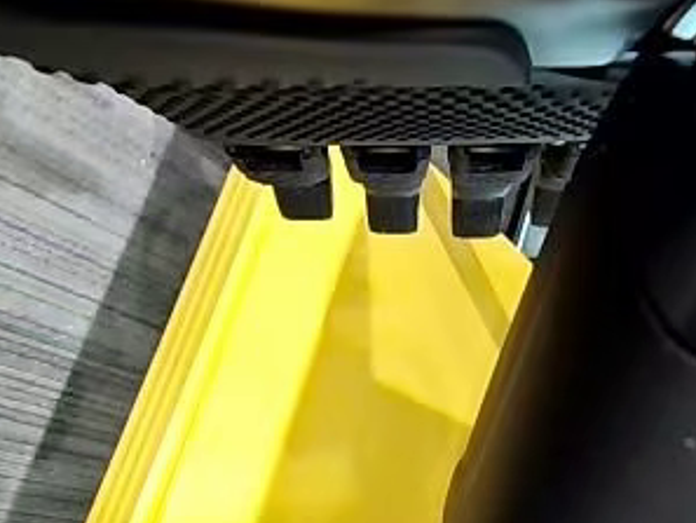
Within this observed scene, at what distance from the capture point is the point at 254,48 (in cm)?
6.1

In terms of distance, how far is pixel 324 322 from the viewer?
516 millimetres

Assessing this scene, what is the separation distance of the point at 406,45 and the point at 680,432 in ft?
0.123

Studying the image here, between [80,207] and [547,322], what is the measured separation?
628 mm

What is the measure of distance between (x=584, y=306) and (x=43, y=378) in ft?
2.111

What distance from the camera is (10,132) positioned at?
0.595 meters

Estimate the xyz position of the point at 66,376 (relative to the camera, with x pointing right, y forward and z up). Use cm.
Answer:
(-23.7, 64.4, -10.0)

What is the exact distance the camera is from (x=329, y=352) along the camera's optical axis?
1.715 feet

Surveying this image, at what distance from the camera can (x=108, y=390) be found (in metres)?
0.671

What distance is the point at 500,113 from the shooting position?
0.081 metres

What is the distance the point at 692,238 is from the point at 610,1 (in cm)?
1.9

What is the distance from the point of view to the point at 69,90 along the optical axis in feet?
2.040

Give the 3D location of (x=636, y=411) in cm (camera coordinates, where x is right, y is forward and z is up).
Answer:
(2.2, 5.1, -1.2)

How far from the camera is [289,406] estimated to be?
0.498 m

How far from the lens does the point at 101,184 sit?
0.649 metres

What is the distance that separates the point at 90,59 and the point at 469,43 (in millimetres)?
33

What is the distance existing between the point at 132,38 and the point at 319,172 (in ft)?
0.358

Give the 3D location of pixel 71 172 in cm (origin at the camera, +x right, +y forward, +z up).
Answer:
(-22.6, 63.0, 7.3)
